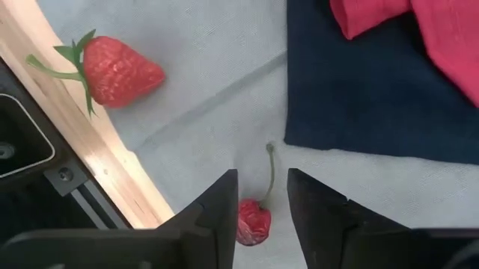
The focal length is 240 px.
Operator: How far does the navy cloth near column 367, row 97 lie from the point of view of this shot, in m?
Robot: 0.110 m
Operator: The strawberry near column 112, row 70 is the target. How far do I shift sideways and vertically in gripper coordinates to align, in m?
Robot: left: 0.066 m, up: 0.046 m
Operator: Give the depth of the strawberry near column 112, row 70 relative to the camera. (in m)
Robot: 0.104 m
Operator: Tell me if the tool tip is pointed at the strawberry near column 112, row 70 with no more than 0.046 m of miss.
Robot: no
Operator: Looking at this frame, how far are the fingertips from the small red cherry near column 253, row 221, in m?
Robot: 0.021 m
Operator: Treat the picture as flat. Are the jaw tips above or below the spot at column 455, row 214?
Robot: above
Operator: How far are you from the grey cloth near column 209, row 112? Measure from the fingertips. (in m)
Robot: 0.044 m
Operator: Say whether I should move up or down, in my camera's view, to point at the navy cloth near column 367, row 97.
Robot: up
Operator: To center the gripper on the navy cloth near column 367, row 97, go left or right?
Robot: right
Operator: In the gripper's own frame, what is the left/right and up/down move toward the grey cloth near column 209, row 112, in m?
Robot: left: 0.026 m, up: 0.023 m
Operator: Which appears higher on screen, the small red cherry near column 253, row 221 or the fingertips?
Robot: the fingertips
